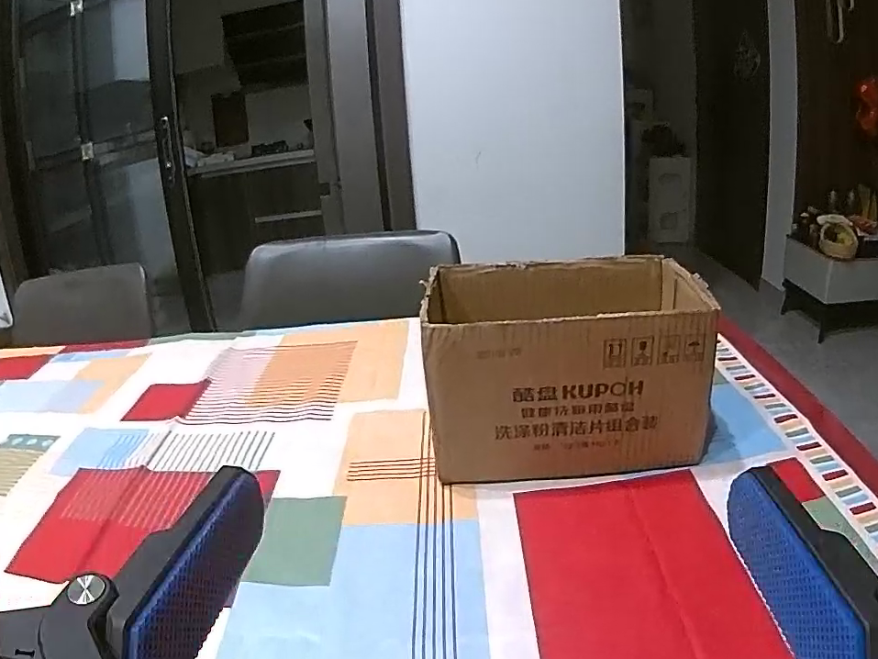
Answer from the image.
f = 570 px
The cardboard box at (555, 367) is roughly 226 millimeters across.
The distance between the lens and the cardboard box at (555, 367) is 422 millimeters.
